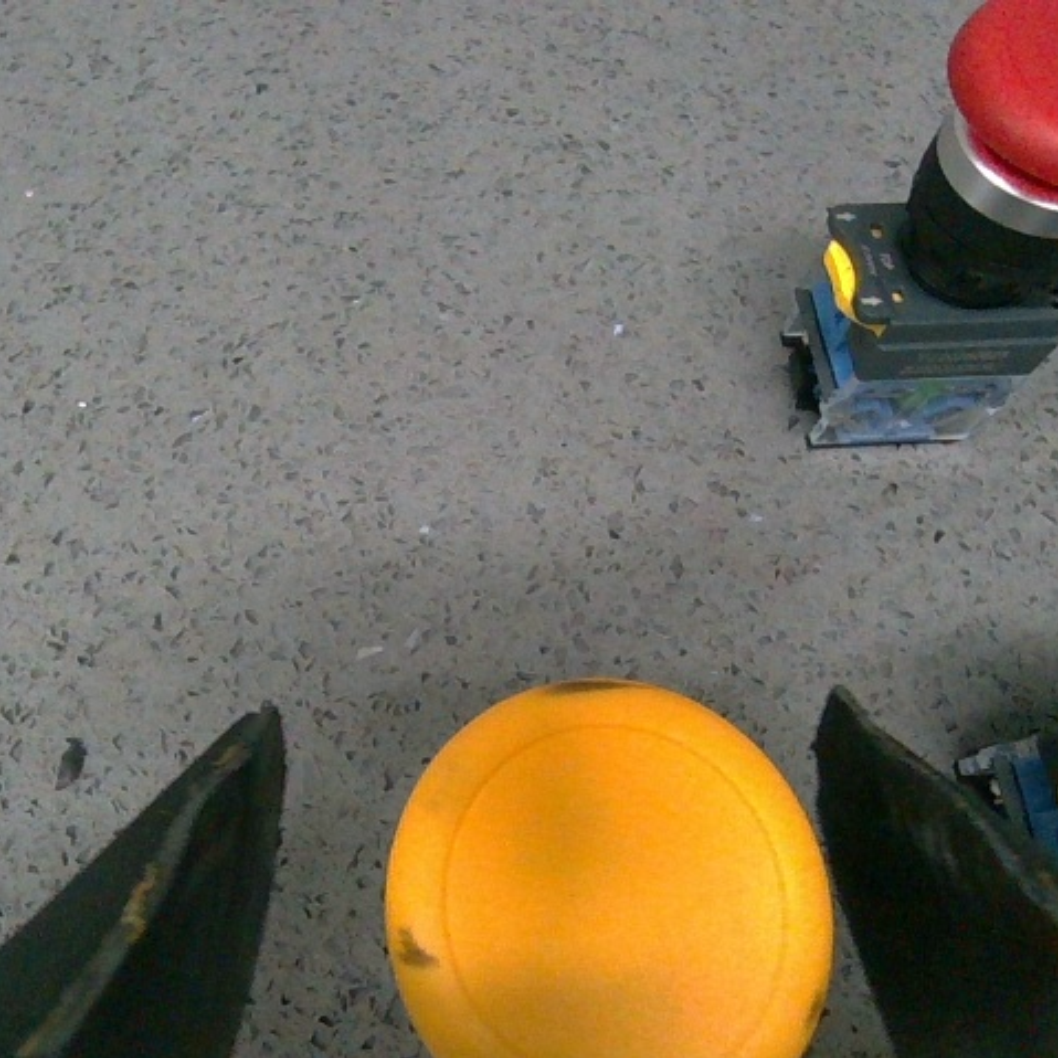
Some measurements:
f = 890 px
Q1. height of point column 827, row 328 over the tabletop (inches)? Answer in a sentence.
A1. It's 0.7 inches up.

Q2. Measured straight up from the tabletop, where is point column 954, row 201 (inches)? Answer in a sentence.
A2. Its height is 2.2 inches.

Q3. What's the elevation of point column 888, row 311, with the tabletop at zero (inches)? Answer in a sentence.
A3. Its height is 1.4 inches.

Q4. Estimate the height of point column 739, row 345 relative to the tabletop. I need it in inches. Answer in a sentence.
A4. It's 0.0 inches up.

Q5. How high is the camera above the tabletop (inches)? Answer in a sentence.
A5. It's 6.2 inches up.

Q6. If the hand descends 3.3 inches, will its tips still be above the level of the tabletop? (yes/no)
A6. no

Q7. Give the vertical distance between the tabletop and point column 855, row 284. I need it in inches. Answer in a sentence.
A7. Its height is 1.4 inches.

